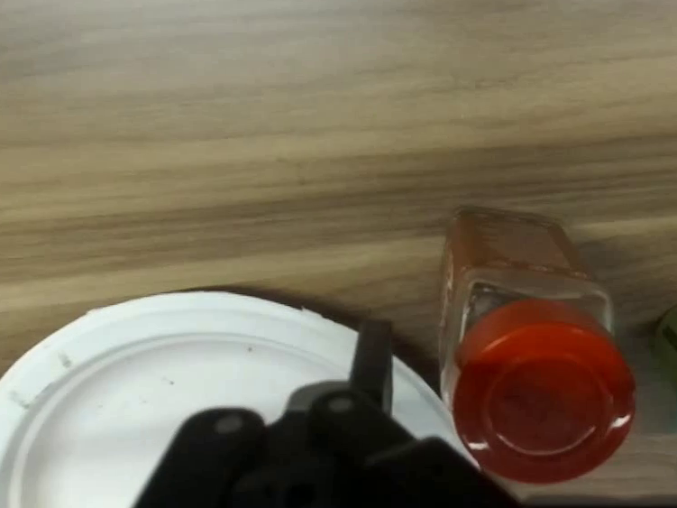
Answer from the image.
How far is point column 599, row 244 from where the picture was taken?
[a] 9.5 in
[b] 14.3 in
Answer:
[a]
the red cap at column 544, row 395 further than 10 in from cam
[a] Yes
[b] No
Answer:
[b]
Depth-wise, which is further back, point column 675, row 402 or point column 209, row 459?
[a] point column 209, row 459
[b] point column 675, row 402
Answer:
[b]
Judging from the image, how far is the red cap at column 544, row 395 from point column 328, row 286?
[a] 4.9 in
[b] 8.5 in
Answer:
[a]
